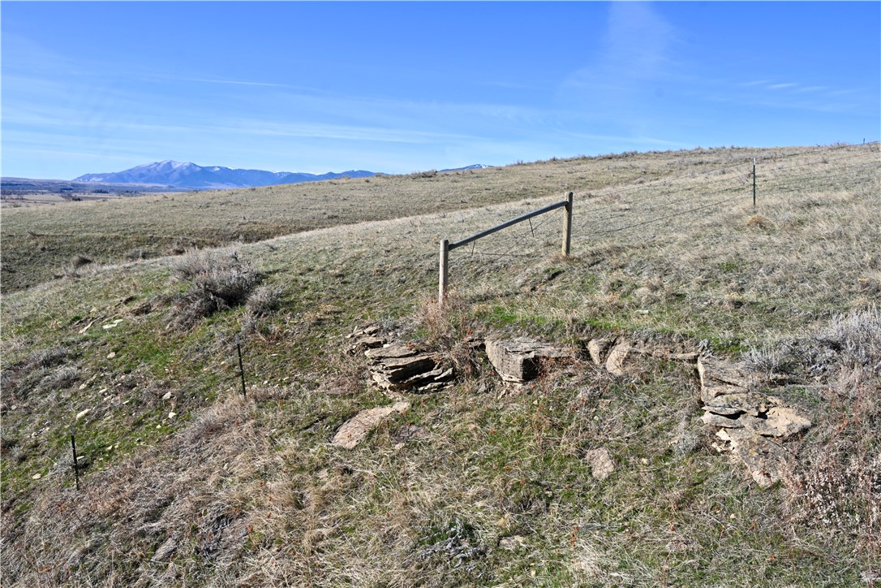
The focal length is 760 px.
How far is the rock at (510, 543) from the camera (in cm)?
860.4
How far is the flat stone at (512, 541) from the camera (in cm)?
860.4
